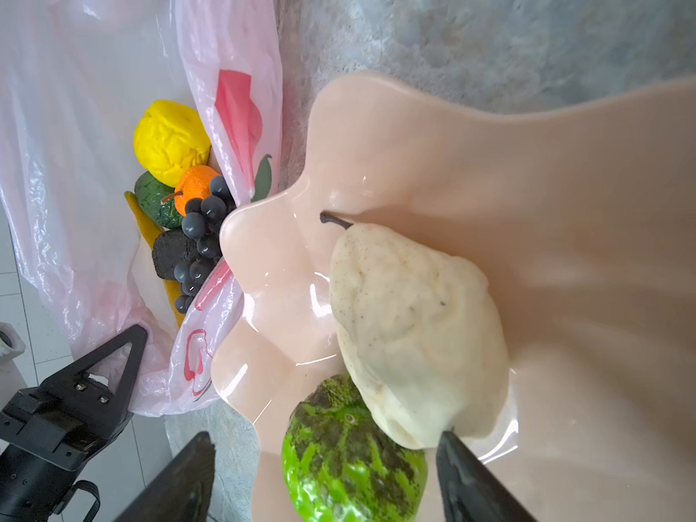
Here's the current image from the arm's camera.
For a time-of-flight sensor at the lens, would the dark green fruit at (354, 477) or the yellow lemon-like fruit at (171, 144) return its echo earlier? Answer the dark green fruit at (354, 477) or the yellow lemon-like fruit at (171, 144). the dark green fruit
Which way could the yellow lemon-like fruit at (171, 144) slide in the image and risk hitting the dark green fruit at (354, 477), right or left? right
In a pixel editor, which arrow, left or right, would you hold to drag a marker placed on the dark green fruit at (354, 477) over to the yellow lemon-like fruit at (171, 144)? left
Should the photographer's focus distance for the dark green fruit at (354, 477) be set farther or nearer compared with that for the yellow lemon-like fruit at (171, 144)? nearer
